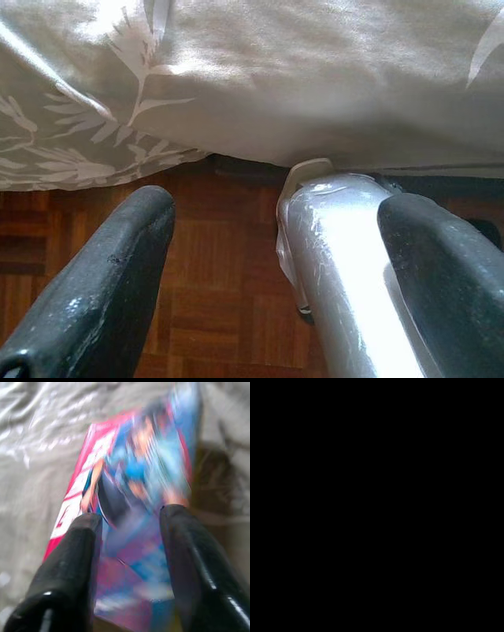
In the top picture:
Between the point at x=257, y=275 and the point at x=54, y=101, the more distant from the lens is the point at x=257, y=275.
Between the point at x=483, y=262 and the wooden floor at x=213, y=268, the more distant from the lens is the wooden floor at x=213, y=268.
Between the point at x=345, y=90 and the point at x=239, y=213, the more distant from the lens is the point at x=239, y=213.
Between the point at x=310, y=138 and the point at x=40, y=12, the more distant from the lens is the point at x=310, y=138.
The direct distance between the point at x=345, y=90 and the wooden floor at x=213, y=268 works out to 20 inches.
